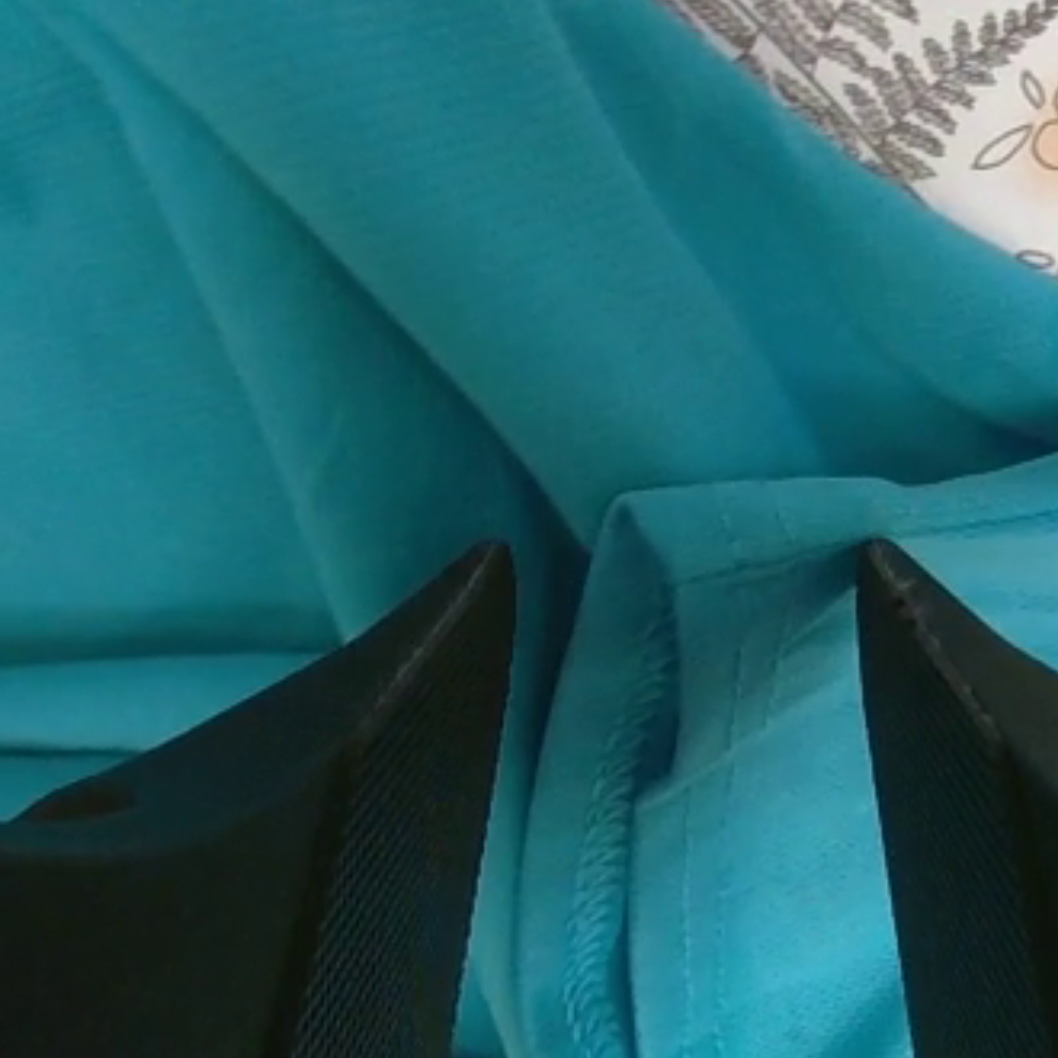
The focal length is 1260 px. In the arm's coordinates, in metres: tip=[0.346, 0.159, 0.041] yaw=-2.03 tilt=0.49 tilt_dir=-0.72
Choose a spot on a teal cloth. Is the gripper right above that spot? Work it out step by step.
Teal cloth: at (197, 216)
Spot straight below the gripper: (682, 567)
Error right in the image: about -0.053 m
Error up in the image: about 0.040 m
Image right, in the arm's axes = (cos(yaw), sin(yaw)) = (cos(-2.03), sin(-2.03)) = (-0.443, -0.896)
Image up, in the arm's axes = (-sin(yaw), cos(yaw)) = (0.896, -0.443)
Move = error right * image right + error up * image up = -0.053 * (-0.443, -0.896) + 0.040 * (0.896, -0.443) = (0.059, 0.030) m
Target = tip + move = (0.346, 0.159) + (0.059, 0.030) = (0.405, 0.189) m
Distance to move = sqrt(0.059^2 + 0.030^2) = 0.066 m
Lined up (within 0.02 m)? 0.066 >= 0.02, so no
